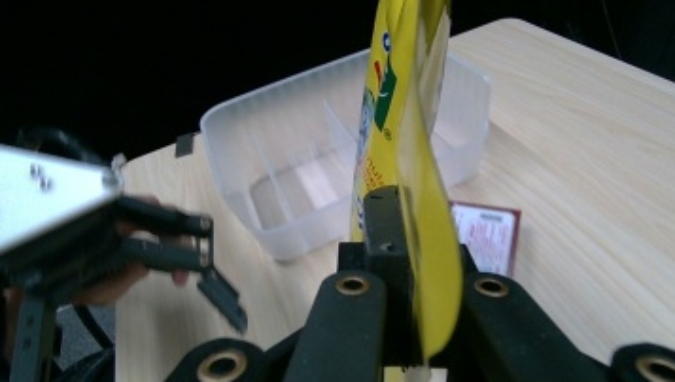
The camera depth at the spot at (69, 328) is 115.7 cm.
Relative to the camera, the spot at (241, 108) sits at a depth of 40.2 cm.
Between the spot at (547, 235) and the spot at (282, 156), the one that lies farther from the camera is the spot at (282, 156).
Comparing how far the spot at (513, 260) and the spot at (248, 256) are from the camera, the farther is the spot at (248, 256).
In the real scene, the spot at (282, 156) and the spot at (69, 328) are separated by 106.4 cm, point to point.
